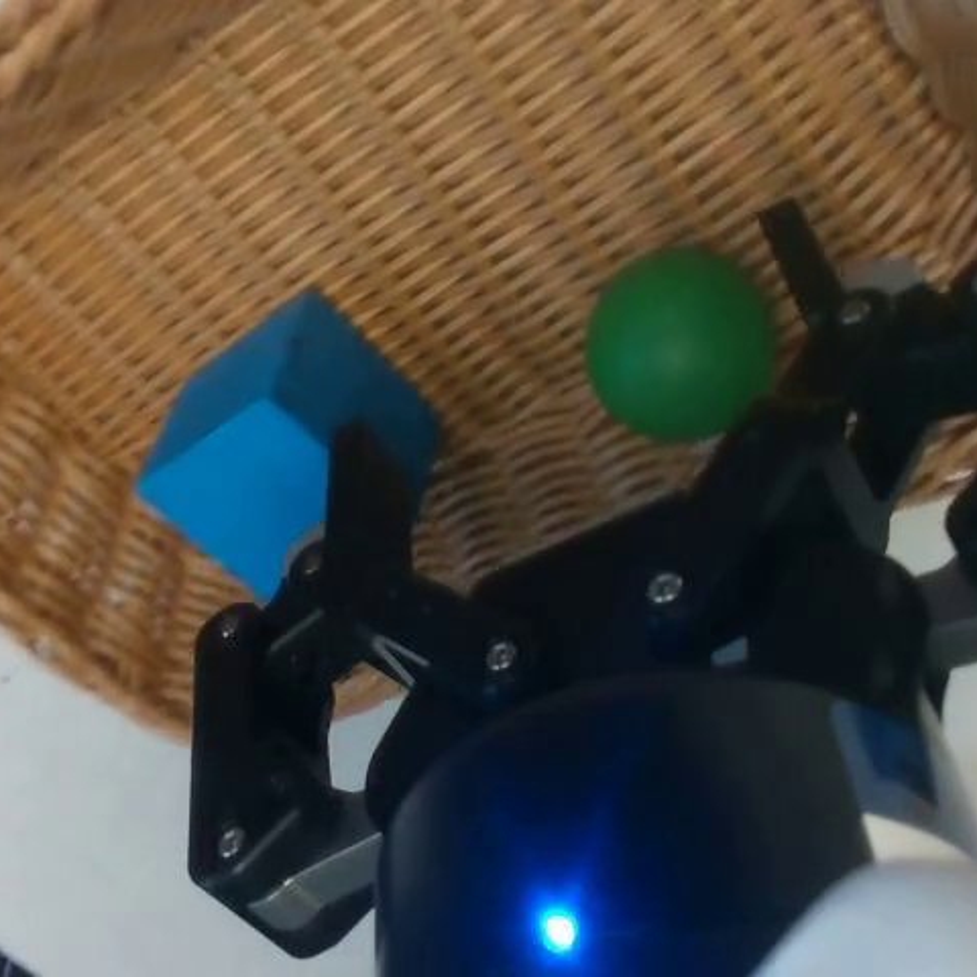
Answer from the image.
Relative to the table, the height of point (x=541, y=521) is 3 centimeters.
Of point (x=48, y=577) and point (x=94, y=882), point (x=94, y=882) is lower.
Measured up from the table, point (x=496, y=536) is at 3 centimeters.
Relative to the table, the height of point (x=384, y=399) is 3 centimeters.
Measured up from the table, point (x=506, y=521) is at 3 centimeters.
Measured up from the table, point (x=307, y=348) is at 4 centimeters.
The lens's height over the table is 28 centimeters.
